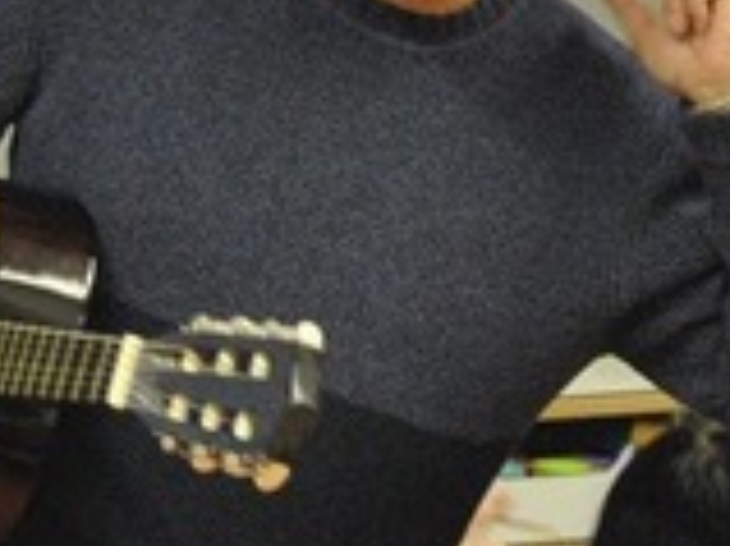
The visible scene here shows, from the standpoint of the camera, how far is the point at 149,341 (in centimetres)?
256

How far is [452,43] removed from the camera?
2721mm

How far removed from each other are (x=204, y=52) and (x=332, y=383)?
0.25 meters

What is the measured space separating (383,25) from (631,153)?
19 centimetres

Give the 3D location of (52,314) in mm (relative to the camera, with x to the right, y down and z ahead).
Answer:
(-212, 28, 2708)

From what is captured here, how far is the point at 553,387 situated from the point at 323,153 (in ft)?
0.74

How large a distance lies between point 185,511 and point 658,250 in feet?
1.20

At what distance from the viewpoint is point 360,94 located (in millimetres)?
2710

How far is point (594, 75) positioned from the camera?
107 inches

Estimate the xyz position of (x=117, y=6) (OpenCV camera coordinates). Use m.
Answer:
(-0.17, -0.19, 2.79)

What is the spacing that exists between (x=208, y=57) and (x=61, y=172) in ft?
0.46

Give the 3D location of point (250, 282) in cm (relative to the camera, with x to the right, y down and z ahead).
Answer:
(-8, 1, 268)

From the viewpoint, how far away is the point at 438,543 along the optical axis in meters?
2.76

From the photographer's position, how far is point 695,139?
8.38 feet

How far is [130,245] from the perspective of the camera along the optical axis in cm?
274

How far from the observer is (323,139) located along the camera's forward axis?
8.87 feet

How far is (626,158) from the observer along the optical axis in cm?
270
